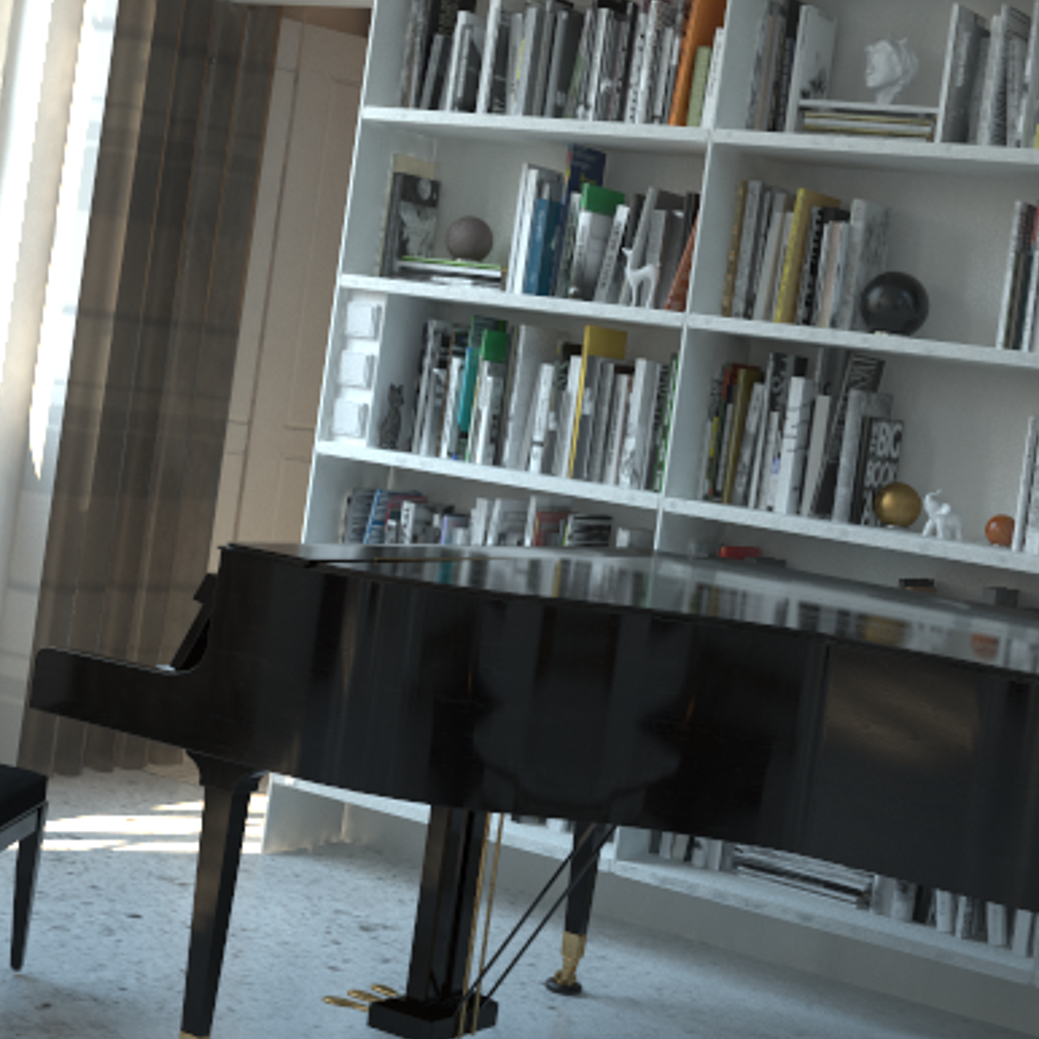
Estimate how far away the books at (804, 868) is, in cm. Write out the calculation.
Endpoints: (734, 855), (873, 885)
True span ≈ 28.0 cm
Apparent span = √((873 − 734)² + (885 − 855)²) = 142 px
Focal length ≈ 2390 px
Depth = focal length × true span / apparent span = 2390 × 28.0 / 142 = 471.3 cm
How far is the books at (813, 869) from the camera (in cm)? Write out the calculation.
Endpoints: (732, 854), (872, 889)
True span ≈ 28.3 cm
Apparent span = √((872 − 732)² + (889 − 854)²) = 144 px
Depth = focal length × true span / apparent span = 2390 × 28.3 / 144 = 469.7 cm
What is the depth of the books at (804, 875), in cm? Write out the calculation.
Endpoints: (733, 854), (873, 891)
True span ≈ 28.5 cm
Apparent span = √((873 − 733)² + (891 − 854)²) = 145 px
Depth = focal length × true span / apparent span = 2390 × 28.5 / 145 = 469.8 cm
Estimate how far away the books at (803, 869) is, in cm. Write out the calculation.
Endpoints: (732, 856), (873, 889)
True span ≈ 28.6 cm
Apparent span = √((873 − 732)² + (889 − 856)²) = 145 px
Depth = focal length × true span / apparent span = 2390 × 28.6 / 145 = 471.4 cm
